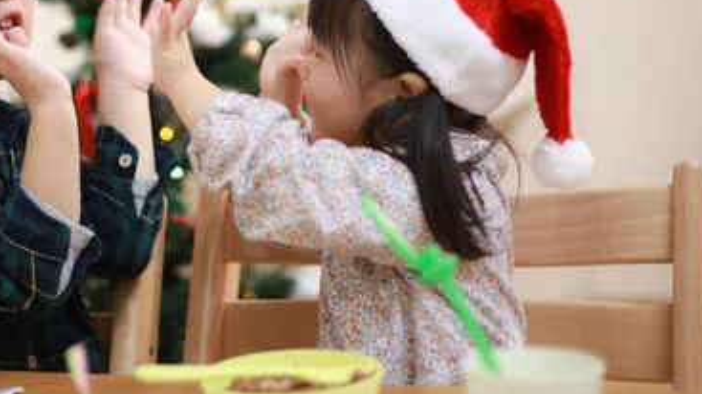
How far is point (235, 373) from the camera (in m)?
0.71
